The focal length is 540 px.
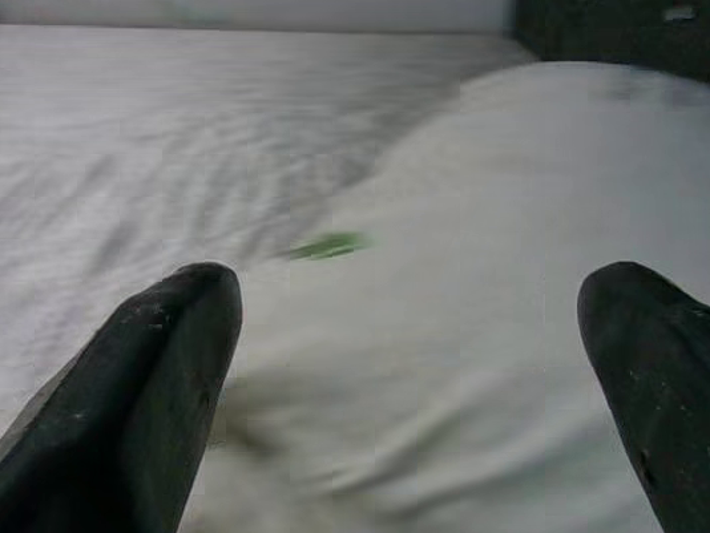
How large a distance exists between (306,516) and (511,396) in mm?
120

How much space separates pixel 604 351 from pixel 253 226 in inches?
18.91

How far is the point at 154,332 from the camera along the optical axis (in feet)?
0.232

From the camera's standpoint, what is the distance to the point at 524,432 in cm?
19.7

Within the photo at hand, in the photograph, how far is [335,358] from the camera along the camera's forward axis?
0.767 ft

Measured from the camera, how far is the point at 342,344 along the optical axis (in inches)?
9.25

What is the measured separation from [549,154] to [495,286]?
0.377 feet

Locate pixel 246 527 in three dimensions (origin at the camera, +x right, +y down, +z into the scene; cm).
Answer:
(-5.2, 12.6, 26.5)

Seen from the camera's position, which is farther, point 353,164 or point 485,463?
point 353,164

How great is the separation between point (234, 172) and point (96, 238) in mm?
183

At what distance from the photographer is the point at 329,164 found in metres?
0.674

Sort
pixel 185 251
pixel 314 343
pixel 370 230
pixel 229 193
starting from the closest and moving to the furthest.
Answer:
pixel 314 343, pixel 370 230, pixel 185 251, pixel 229 193

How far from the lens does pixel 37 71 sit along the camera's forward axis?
0.959 m

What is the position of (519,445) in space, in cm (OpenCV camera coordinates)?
(6.0, 6.6, 19.6)

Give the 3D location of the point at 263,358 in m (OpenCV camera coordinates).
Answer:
(-0.041, 0.041, 0.245)

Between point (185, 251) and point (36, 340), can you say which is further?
point (185, 251)

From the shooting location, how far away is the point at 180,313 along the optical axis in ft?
0.250

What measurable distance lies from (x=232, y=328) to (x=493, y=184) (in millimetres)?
216

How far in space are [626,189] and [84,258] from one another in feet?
1.451

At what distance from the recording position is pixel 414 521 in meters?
0.216

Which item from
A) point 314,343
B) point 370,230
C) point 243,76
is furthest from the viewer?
point 243,76

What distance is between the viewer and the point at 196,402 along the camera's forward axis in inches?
3.22

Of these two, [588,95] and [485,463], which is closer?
[485,463]
